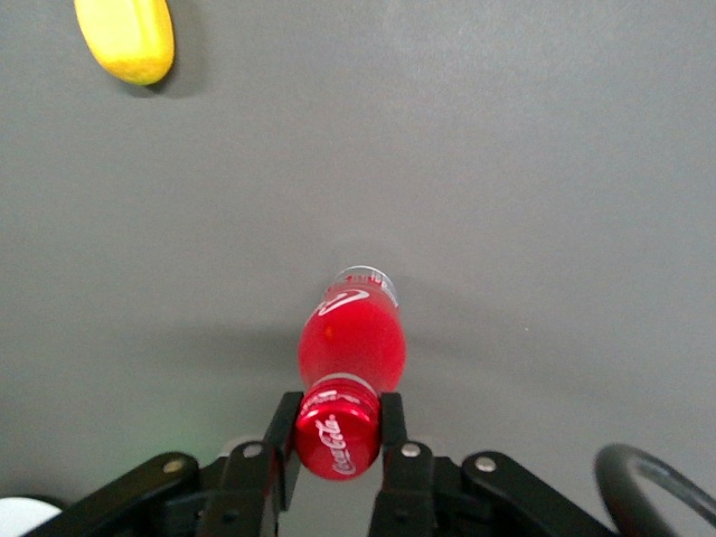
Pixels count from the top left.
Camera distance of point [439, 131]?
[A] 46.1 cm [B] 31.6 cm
[B]
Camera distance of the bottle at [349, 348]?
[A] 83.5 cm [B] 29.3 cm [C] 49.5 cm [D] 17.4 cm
[D]
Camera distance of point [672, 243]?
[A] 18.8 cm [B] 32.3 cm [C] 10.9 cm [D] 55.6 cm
[B]
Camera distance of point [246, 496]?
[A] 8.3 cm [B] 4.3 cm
[A]
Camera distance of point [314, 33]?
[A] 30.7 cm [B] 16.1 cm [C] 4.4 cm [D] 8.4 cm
[A]
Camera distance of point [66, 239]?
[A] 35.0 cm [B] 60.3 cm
[A]
